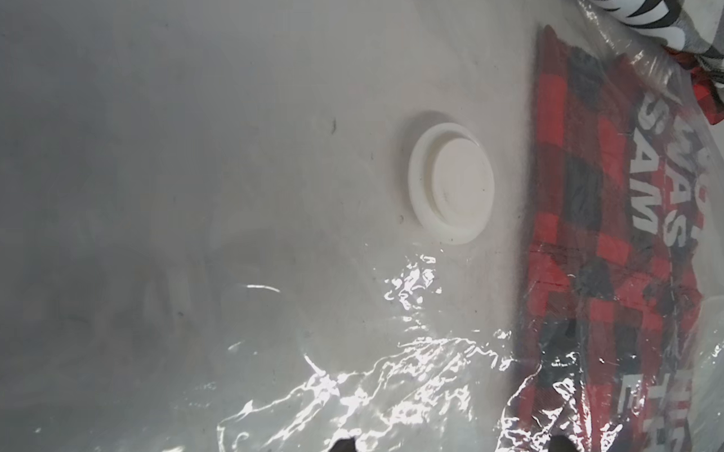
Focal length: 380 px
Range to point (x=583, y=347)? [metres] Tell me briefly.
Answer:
The depth of point (x=583, y=347) is 0.23 m.
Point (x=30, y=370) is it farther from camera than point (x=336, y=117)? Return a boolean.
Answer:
false
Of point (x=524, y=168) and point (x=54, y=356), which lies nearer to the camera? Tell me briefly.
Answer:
From the camera's viewpoint, the closer of point (x=524, y=168) and point (x=54, y=356) is point (x=54, y=356).
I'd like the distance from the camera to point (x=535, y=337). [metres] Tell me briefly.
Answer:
In this image, the depth of point (x=535, y=337) is roughly 0.21 m.
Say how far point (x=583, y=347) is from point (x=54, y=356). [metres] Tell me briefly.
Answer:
The segment joining point (x=583, y=347) and point (x=54, y=356) has a length of 0.25 m.
